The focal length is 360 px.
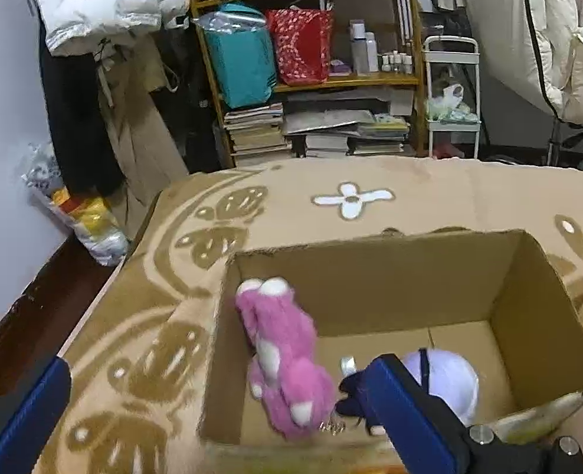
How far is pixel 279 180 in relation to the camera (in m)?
0.583

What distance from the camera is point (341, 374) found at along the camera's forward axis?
0.958 feet

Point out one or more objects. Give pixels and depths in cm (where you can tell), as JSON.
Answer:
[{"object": "open cardboard box", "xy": [537, 283]}, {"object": "cluttered shelf", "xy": [307, 64], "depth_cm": 106.2}, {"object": "pink plush", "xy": [284, 353], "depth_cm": 22.9}]

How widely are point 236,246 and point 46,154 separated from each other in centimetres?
88.8

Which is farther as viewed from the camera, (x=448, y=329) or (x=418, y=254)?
(x=448, y=329)

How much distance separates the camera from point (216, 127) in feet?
3.875

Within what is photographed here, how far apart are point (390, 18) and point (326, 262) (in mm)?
1265

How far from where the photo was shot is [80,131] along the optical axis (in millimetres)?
876

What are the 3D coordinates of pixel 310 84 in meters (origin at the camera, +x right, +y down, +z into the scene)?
(0.076, -0.484, 1.093)

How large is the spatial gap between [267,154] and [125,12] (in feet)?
2.178

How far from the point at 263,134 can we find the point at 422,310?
977 millimetres

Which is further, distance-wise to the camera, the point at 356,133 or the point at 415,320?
the point at 356,133

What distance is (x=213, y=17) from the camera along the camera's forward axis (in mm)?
929

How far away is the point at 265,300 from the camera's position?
22.5 centimetres

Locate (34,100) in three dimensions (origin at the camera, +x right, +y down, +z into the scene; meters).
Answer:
(-0.821, -0.476, 0.922)

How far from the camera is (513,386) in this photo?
0.256 m

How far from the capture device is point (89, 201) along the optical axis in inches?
39.82

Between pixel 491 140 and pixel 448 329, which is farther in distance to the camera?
pixel 491 140
